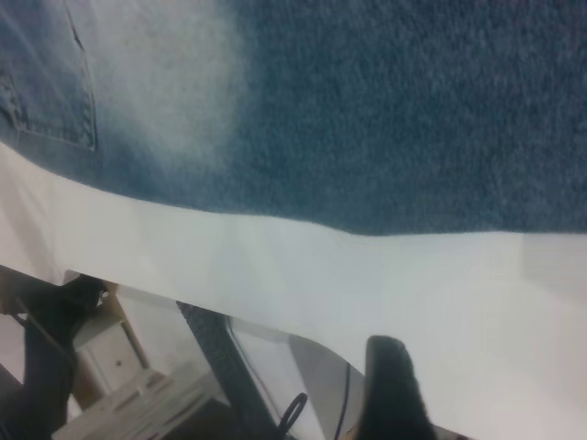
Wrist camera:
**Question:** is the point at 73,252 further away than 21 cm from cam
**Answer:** Yes

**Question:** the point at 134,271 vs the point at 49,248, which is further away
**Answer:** The point at 49,248

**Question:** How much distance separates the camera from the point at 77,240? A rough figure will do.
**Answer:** 43 cm

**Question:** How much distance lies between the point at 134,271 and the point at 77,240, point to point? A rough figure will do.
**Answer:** 8 cm

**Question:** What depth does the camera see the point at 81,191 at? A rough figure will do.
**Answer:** 38 cm

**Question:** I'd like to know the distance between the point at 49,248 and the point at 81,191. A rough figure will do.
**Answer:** 13 cm

